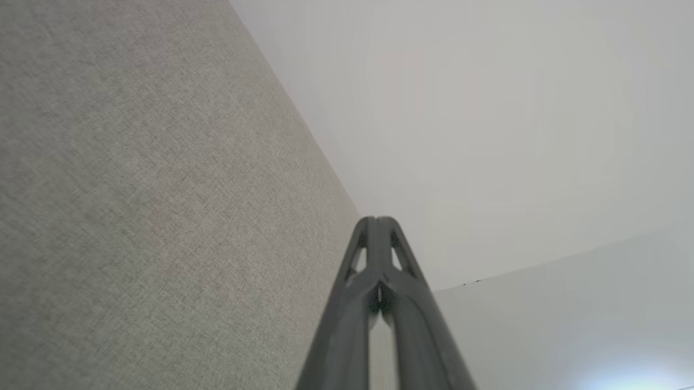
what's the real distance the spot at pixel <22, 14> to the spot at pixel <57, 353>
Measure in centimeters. 16.0
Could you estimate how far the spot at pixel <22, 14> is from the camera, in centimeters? 16.7
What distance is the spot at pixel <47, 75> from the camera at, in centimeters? 17.0
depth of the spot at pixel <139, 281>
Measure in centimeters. 18.0
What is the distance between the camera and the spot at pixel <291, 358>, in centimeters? 25.8
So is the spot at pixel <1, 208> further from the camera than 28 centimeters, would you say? no
